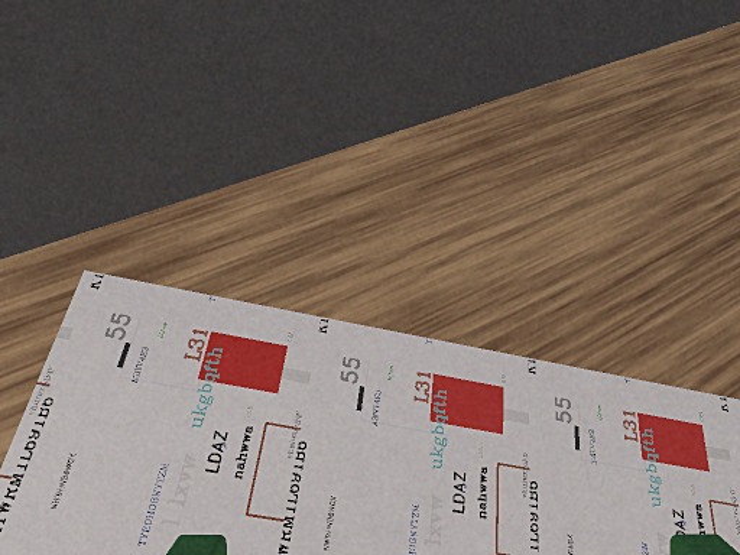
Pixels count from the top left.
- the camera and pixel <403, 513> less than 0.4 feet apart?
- no
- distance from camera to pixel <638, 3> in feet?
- 5.0 feet
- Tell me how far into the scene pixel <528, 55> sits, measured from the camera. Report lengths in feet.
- 4.4 feet
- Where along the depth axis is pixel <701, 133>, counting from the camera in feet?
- 1.0 feet
